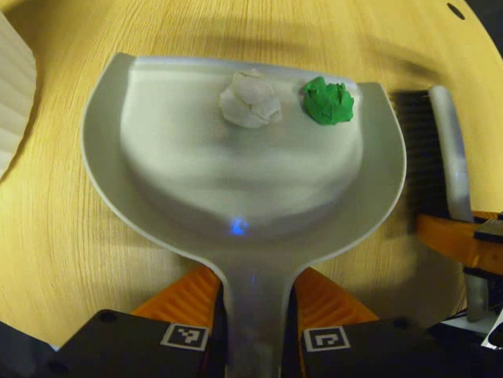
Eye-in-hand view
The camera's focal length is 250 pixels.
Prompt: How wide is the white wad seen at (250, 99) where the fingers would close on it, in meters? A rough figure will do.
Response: 0.04 m

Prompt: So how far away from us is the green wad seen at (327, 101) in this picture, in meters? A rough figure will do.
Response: Around 0.17 m.

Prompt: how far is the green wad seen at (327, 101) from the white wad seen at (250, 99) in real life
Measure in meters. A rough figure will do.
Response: Somewhere around 0.06 m.

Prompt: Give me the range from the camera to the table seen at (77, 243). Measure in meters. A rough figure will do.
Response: I'd estimate 0.14 m.

